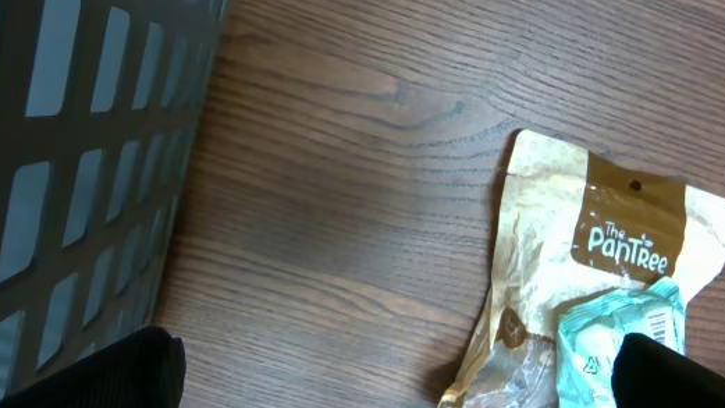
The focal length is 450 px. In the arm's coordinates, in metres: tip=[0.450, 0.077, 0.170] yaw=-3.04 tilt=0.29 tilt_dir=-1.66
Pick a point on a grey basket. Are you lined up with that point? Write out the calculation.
Grey basket: at (85, 20)
Spot straight below the gripper: (374, 202)
Error right in the picture ≈ -0.073 m
Error up in the picture ≈ 0.072 m
Picture right, in the arm's axes = (cos(yaw), sin(yaw)) = (cos(-3.04), sin(-3.04)) = (-0.995, -0.101)
Picture up, in the arm's axes = (-sin(yaw), cos(yaw)) = (0.101, -0.995)
Move = error right * picture right + error up * picture up = -0.073 * (-0.995, -0.101) + 0.072 * (0.101, -0.995) = (0.080, -0.064) m
Goal = tip + move = (0.450, 0.077) + (0.080, -0.064) = (0.530, 0.013) m
Distance to move = sqrt(0.080^2 + (-0.064)^2) = 0.102 m
Lined up (within 0.02 m)? 0.102 >= 0.02, so no
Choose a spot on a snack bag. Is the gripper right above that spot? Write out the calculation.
Snack bag: at (607, 227)
Spot straight below the gripper: (374, 202)
Error right in the picture ≈ 0.129 m
Error up in the picture ≈ -0.010 m
Picture right, in the arm's axes = (cos(yaw), sin(yaw)) = (cos(-3.04), sin(-3.04)) = (-0.995, -0.101)
Picture up, in the arm's axes = (-sin(yaw), cos(yaw)) = (0.101, -0.995)
Move = error right * picture right + error up * picture up = 0.129 * (-0.995, -0.101) + (-0.010) * (0.101, -0.995) = (-0.129, -0.003) m
Goal = tip + move = (0.450, 0.077) + (-0.129, -0.003) = (0.321, 0.074) m
Distance to move = sqrt((-0.129)^2 + (-0.003)^2) = 0.129 m
Lined up (within 0.02 m)? 0.129 >= 0.02, so no
